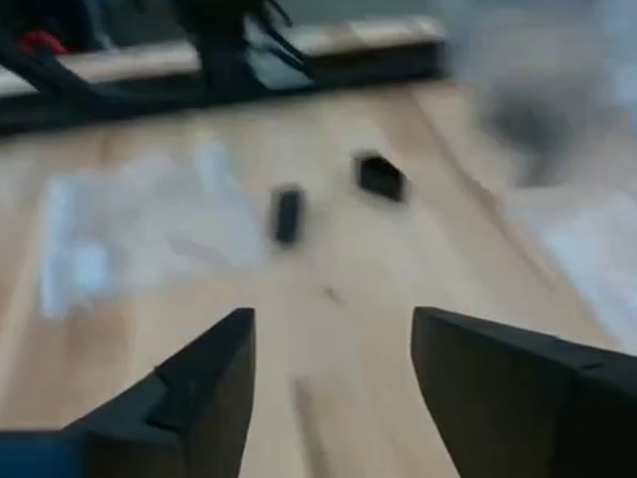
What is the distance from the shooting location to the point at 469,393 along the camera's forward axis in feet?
0.258

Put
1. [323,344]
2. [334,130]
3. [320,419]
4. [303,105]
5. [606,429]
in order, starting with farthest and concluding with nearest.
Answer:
[303,105]
[334,130]
[323,344]
[320,419]
[606,429]

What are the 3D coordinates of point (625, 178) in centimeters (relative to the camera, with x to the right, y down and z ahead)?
(24.7, -4.9, 41.9)

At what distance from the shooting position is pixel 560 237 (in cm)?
37.0

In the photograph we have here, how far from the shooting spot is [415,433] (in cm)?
26.2

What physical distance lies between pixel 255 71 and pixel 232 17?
0.207 ft

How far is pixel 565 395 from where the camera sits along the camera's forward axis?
0.065 m

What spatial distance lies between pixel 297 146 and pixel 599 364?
418 mm

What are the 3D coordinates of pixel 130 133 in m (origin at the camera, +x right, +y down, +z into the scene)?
(-0.188, -0.105, 0.489)

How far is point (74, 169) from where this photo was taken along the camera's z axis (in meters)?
0.444

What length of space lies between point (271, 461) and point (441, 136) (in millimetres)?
333

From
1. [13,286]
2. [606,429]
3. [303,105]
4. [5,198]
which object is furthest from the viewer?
[303,105]

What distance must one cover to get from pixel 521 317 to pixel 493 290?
0.085ft

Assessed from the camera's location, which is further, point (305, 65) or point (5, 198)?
point (305, 65)

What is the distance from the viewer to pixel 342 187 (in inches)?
16.42

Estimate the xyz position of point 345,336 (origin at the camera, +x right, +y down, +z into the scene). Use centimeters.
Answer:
(1.6, 5.9, 30.8)

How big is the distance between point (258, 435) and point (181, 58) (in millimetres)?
493

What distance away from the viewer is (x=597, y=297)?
329 millimetres

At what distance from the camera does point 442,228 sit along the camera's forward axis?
380 millimetres

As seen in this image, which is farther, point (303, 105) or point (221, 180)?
point (303, 105)

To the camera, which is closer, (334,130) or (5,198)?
(5,198)

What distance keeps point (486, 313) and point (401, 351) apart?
2.50 inches

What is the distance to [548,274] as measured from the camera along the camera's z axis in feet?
1.129
